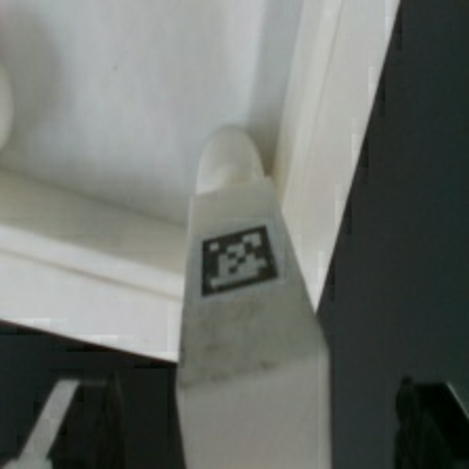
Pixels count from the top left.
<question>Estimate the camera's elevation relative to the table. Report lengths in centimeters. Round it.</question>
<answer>15</answer>
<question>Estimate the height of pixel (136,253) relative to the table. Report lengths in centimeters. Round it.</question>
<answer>2</answer>
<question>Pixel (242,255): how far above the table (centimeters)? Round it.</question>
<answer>7</answer>
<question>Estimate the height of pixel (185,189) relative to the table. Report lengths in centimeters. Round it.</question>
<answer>0</answer>
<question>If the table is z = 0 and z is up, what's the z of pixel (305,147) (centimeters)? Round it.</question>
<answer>3</answer>
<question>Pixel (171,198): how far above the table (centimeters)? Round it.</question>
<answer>0</answer>
